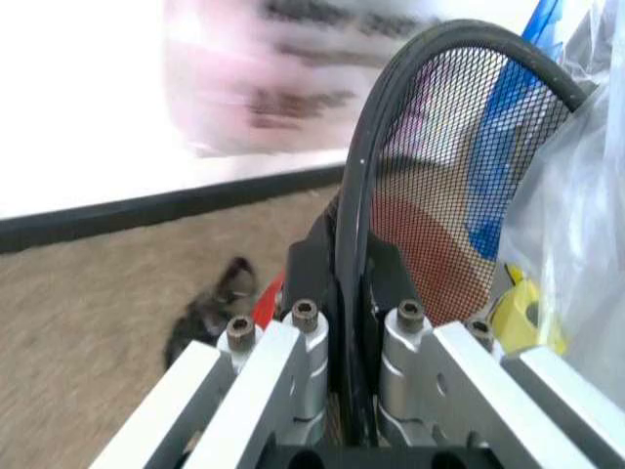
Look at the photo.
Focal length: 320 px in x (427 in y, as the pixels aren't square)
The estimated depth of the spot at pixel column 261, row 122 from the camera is 29.2 cm.
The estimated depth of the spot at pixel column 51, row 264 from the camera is 38.2 cm.
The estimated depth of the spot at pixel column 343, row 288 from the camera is 10.4 cm.
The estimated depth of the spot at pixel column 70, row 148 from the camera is 30.0 cm.
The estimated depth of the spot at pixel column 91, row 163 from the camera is 32.4 cm.
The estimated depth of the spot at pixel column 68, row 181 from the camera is 32.9 cm.
